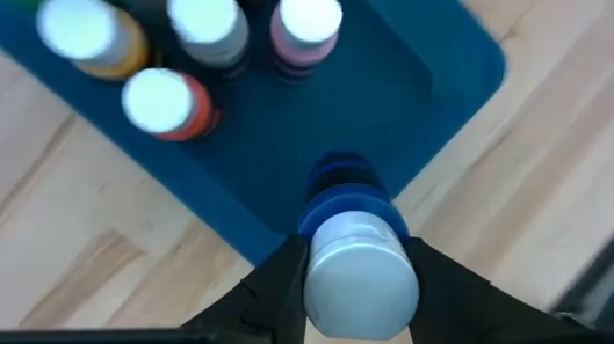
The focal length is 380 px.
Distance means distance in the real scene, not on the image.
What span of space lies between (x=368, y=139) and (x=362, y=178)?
14.7 cm

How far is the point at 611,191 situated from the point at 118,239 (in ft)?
1.27

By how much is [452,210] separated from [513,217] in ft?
0.18

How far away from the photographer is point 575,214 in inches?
11.84

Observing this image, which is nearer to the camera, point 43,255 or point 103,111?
point 103,111

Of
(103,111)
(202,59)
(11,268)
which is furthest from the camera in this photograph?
(11,268)

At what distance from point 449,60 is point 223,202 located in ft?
0.59

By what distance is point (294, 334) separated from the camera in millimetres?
78

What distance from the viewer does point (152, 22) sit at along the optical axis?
0.25 metres

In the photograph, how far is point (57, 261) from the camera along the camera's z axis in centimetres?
25.9

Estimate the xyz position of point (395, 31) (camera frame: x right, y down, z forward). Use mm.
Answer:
(63, -100, 270)

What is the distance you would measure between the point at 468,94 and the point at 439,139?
1.58 inches

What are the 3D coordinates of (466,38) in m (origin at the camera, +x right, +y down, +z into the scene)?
(0.096, -0.081, 0.226)

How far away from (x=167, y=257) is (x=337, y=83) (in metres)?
0.17

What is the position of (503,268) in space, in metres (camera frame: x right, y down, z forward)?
(0.160, 0.079, 0.298)

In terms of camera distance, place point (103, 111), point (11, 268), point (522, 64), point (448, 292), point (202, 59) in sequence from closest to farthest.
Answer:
1. point (448, 292)
2. point (202, 59)
3. point (103, 111)
4. point (11, 268)
5. point (522, 64)

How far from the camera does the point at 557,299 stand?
1.002 ft

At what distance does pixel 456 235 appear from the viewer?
291mm

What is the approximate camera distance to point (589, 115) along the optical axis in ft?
0.97

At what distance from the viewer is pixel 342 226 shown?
0.318 feet

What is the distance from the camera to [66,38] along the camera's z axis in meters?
0.15

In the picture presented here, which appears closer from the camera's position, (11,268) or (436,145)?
(436,145)

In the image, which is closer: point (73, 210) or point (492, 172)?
point (73, 210)
